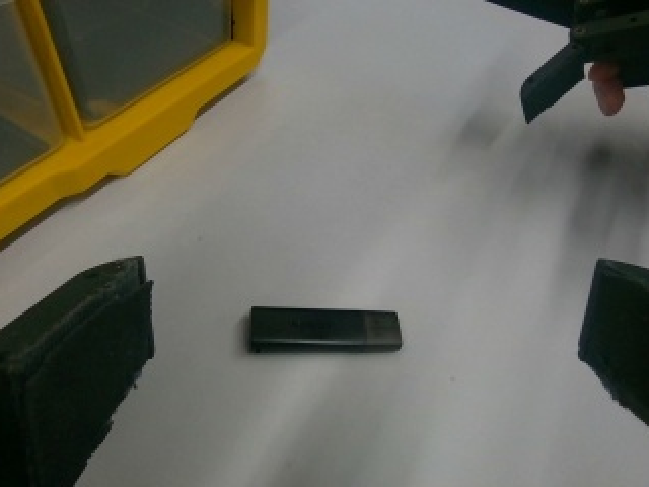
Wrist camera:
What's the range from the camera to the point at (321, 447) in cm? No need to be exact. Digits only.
16
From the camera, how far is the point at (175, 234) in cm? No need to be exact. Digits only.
21
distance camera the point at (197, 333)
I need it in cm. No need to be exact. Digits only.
18
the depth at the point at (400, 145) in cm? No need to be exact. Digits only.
27
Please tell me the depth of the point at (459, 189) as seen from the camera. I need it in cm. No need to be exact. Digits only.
26
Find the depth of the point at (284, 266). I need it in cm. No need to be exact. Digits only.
21
